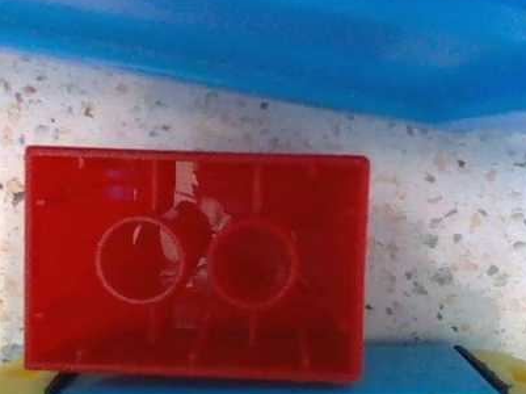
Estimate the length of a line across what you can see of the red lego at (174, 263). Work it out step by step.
Real size: about 4.8 cm
Endpoints: (26, 259), (364, 269)
Size in the image = sqrt((364 - 26)^2 + (269 - 259)^2) = 338 px
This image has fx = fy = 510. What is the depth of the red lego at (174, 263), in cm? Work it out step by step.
Distance from the camera = focal length * real size / size in the image = 510 * 4.8 / 338 = 7.2 cm
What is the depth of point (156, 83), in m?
0.093
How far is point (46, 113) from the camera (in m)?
0.094
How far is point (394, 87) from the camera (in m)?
0.061
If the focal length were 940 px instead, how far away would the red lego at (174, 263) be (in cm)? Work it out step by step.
Distance from the camera = focal length * real size / size in the image = 940 * 4.8 / 338 = 13.3 cm
